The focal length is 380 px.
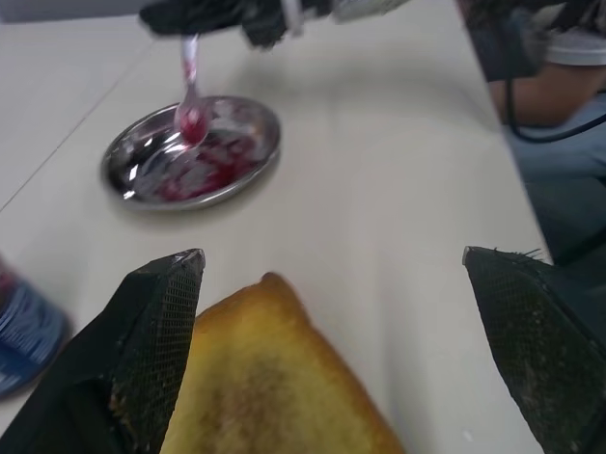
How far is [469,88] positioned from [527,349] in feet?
1.073

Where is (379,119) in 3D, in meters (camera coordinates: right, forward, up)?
(0.065, 0.324, 0.092)

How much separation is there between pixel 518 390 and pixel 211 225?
0.216 m

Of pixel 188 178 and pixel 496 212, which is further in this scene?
pixel 188 178

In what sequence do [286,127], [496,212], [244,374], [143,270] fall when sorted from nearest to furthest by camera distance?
[143,270] → [244,374] → [496,212] → [286,127]

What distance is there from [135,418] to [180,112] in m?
0.293

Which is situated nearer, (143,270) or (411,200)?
(143,270)

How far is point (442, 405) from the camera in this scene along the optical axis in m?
0.168

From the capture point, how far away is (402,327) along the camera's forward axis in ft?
0.640

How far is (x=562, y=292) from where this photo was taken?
67mm

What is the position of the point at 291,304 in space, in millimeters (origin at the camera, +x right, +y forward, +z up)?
(-5, 186, -38)

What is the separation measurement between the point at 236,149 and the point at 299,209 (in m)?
0.087

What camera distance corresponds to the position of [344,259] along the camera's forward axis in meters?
0.228

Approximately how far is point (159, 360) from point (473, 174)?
253 millimetres

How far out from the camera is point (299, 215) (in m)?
0.258

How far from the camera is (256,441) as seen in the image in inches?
5.78

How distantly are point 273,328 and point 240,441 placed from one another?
49 millimetres

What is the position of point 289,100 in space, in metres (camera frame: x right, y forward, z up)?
(-0.013, 0.360, 0.119)

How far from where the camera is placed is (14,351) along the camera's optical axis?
0.578 ft

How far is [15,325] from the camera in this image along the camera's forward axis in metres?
0.175

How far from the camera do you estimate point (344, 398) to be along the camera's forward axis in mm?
154

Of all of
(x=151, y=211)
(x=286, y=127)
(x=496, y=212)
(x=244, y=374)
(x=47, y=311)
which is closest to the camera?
(x=244, y=374)

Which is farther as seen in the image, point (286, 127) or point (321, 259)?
point (286, 127)
